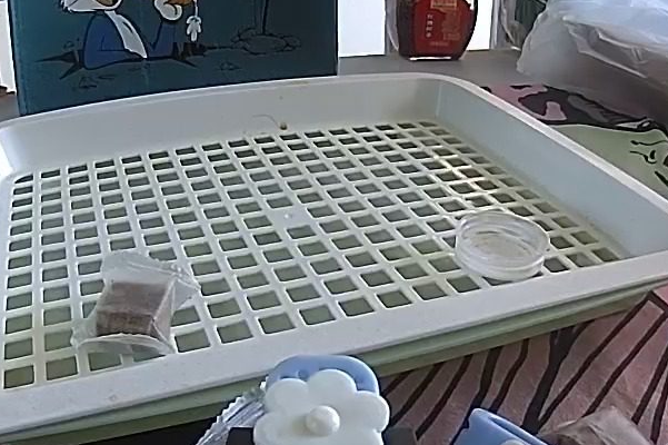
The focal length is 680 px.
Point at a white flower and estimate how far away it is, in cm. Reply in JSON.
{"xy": [325, 427], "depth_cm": 10.9}
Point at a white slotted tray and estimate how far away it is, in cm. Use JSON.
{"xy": [312, 206], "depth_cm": 33.2}
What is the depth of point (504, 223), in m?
0.30
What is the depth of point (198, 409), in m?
0.20
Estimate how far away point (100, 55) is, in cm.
48.1
